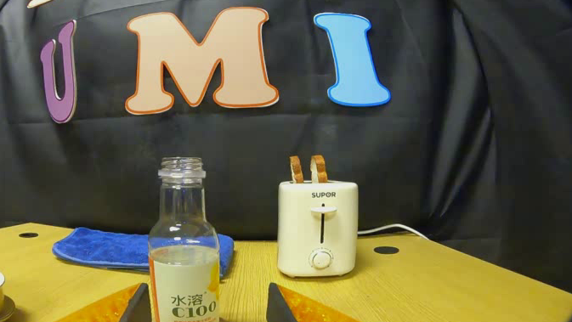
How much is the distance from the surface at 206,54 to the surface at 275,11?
About 23.5 cm
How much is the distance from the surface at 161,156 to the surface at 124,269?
About 33.0 cm
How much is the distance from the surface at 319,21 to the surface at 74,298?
About 81.8 cm
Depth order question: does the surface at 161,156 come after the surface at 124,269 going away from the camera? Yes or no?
Yes
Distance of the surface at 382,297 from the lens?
About 30.1 cm
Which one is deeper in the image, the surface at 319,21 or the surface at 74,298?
The surface at 319,21
